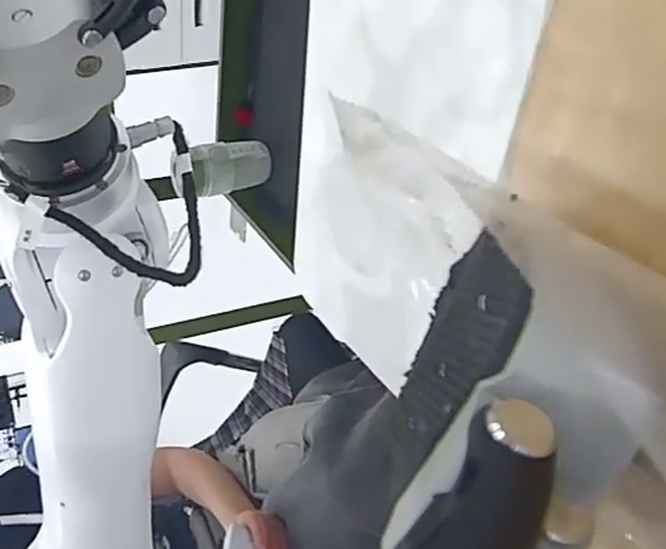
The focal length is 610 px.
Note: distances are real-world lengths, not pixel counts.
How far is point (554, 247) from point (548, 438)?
28 millimetres

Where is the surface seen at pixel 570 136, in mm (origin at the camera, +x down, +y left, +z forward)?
(-22, -37, 106)

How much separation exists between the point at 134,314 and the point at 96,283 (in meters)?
0.034

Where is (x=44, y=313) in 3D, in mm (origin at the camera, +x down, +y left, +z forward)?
(24, 164, 317)

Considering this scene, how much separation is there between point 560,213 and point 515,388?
0.035m

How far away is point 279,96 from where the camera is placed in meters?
0.888

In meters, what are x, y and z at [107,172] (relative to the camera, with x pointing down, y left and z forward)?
(-0.049, 0.109, 0.271)

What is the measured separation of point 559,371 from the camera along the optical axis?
0.091 metres

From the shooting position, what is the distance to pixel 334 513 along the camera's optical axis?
2.000 ft

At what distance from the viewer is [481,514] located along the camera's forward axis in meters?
0.074

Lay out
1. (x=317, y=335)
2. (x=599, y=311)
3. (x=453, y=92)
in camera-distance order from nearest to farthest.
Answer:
(x=599, y=311)
(x=453, y=92)
(x=317, y=335)

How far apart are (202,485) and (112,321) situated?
0.560m

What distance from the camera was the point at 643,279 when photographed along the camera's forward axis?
95 millimetres

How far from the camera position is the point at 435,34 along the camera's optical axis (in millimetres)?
346

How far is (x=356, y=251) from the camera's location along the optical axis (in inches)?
18.26

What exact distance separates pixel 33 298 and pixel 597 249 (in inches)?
11.66

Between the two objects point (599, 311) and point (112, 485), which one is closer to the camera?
point (599, 311)

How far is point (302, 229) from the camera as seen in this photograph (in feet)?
1.736

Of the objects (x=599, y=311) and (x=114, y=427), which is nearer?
(x=599, y=311)

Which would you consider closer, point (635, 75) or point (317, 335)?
point (635, 75)

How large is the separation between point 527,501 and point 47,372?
1.038 feet

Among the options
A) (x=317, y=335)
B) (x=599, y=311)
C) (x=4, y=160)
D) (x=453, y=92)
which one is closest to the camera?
(x=599, y=311)

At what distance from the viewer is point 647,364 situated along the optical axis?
0.092 m
